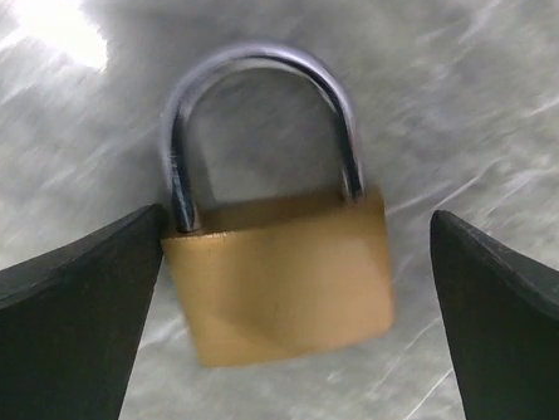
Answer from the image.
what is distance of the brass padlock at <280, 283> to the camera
148 mm
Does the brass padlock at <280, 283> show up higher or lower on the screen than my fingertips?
lower
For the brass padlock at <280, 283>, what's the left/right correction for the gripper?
5 mm to the left
